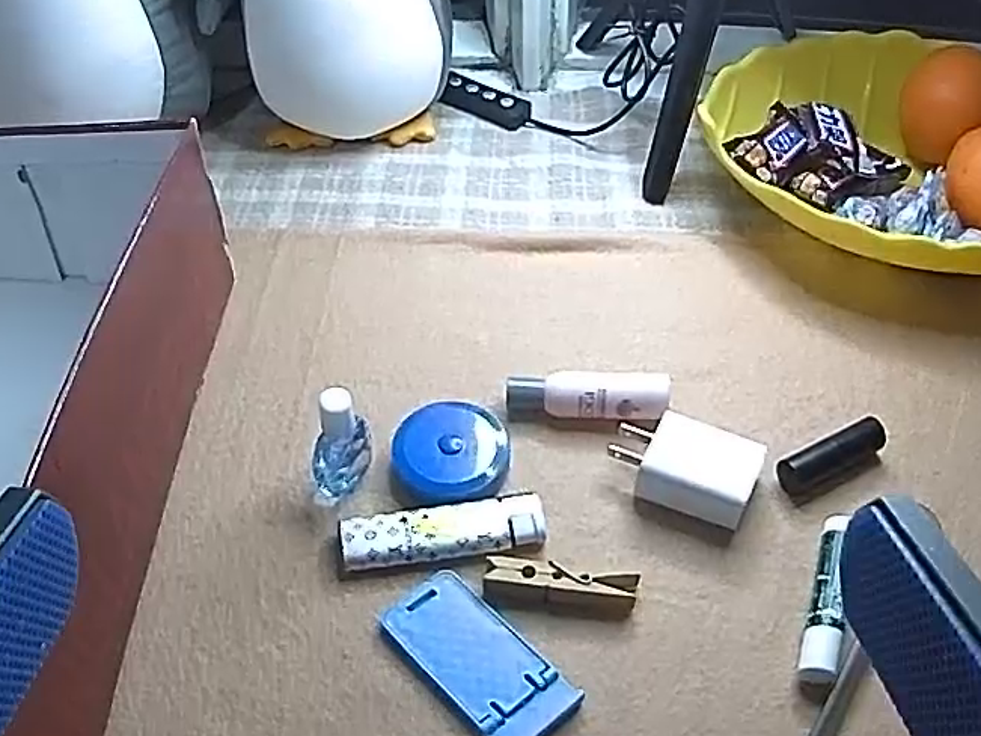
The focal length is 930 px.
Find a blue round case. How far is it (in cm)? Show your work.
Location: (446, 448)
Edge pixels: (389, 453), (511, 453)
Size in pixels = 511 − 389 = 122 px
Actual size ≈ 5.1 cm
Depth = focal length × actual size / size in pixels = 930 × 5.1 / 122 = 38.9 cm
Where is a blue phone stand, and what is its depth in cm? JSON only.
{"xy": [476, 665], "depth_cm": 31.3}
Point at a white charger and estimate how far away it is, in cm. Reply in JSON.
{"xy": [698, 469], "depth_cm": 35.5}
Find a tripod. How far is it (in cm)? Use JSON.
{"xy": [695, 39], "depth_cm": 48.9}
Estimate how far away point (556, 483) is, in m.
0.380
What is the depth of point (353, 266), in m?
0.488
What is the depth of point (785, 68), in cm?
54.9
